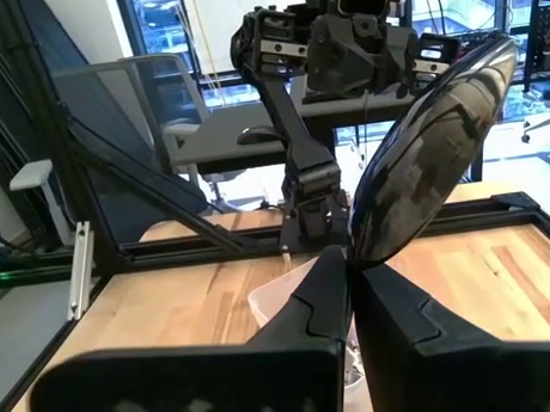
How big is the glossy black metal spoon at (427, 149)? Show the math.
True span ≈ 6.0 cm
Opposite edges: (351, 264), (503, 37)
Span in pixels = √((503 - 351)² + (264 - 37)²) = 273 px
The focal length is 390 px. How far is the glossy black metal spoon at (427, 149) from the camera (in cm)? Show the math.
Distance = focal length · true span / span in pixels = 390 · 6.0 / 273 = 8.6 cm
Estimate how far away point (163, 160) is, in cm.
200.4
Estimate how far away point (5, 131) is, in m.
2.379
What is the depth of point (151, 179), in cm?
64.5
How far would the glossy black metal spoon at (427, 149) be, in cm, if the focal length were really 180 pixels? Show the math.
Distance = focal length · true span / span in pixels = 180 · 6.0 / 273 = 4.0 cm
